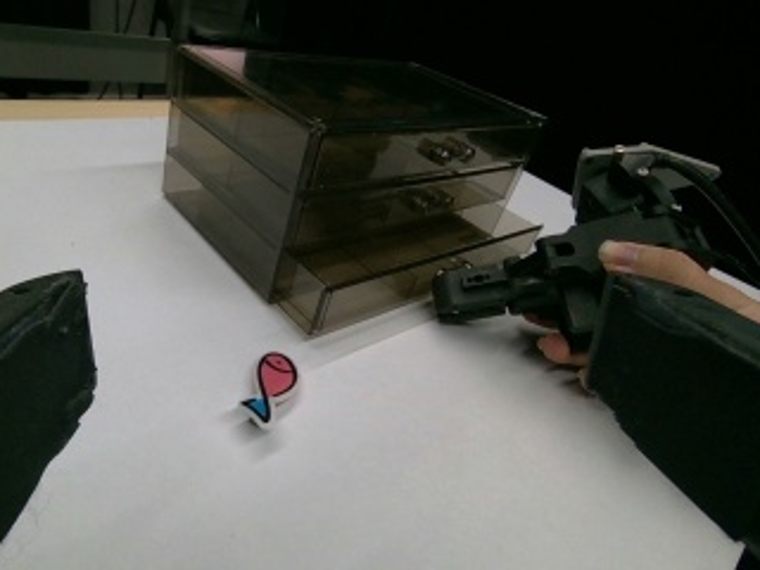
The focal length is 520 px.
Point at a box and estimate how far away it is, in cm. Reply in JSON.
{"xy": [345, 160], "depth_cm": 26.1}
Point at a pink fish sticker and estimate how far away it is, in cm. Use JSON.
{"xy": [276, 369], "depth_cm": 24.6}
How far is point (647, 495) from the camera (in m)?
0.244
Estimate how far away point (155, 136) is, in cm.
44.5
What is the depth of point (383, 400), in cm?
25.4
